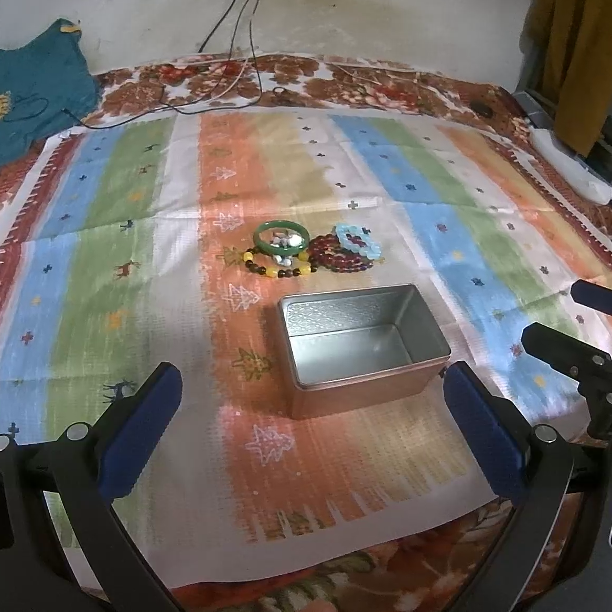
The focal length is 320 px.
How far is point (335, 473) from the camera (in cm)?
23.0
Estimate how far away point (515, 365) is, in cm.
33.3
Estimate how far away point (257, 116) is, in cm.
67.5
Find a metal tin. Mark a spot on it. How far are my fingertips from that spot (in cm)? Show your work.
Where the fingertips would meet: at (312, 360), depth ≈ 13.1 cm
Metal tin: at (369, 345), depth ≈ 32.8 cm
Ahead = object depth − fingertip depth = 32.8 − 13.1 = 19.7 cm
Right of the fingertips ≈ 6.0 cm
Down from the fingertips ≈ 3.8 cm
Straight-line distance = √(ahead² + right² + down²) = √(19.7² + 6.0² + 3.8²) = 20.9 cm
